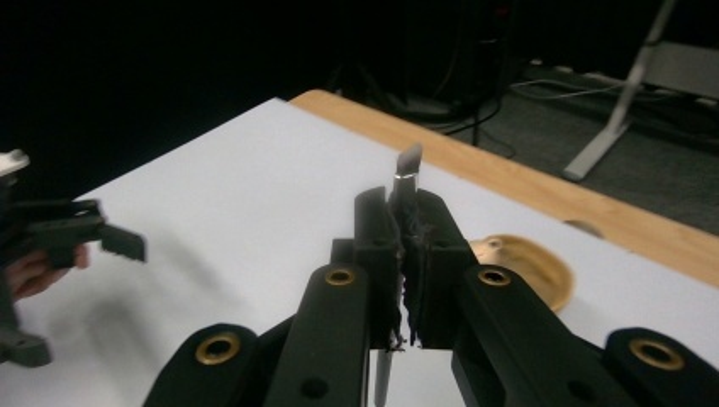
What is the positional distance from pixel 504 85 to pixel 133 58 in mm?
1454

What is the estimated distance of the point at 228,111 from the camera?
47.94 inches

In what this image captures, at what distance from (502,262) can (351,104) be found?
47.0 cm

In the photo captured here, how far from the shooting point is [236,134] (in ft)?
1.998

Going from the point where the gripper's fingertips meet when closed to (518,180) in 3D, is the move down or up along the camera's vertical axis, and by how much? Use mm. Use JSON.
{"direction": "up", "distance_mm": 37}

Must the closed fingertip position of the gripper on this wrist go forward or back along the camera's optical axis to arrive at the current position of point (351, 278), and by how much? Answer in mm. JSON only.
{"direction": "back", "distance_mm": 41}

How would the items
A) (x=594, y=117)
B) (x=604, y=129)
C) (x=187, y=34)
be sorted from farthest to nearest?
(x=594, y=117) > (x=604, y=129) > (x=187, y=34)

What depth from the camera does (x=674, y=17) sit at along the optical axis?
1.278m

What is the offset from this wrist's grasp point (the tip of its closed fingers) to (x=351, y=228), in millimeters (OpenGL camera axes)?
(-17, -23, -324)

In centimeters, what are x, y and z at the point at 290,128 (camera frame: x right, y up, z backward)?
(-11.3, 12.5, -61.4)

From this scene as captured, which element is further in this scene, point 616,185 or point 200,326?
point 616,185

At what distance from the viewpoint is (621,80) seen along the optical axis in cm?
182.9

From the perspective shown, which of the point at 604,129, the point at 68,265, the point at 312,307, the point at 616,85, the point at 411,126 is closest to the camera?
the point at 312,307

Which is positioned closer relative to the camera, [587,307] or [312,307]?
[312,307]

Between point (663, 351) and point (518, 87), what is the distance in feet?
6.964

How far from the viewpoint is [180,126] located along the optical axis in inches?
42.77

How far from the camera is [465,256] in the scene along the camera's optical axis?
7.6 cm

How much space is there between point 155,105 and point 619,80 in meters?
2.074

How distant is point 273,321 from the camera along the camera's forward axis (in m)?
0.355

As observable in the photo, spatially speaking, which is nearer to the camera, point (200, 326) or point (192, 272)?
point (200, 326)

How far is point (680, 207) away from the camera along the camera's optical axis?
4.069 ft

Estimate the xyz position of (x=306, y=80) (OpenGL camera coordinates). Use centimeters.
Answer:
(-21.7, 50.3, -151.1)

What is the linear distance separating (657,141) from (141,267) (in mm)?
1860

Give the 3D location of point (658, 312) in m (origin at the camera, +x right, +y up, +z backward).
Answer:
(0.271, -0.099, -0.330)

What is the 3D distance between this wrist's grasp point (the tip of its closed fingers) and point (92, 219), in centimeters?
28.9

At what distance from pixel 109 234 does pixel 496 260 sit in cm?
30.1

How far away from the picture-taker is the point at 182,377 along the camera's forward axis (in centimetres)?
5.0
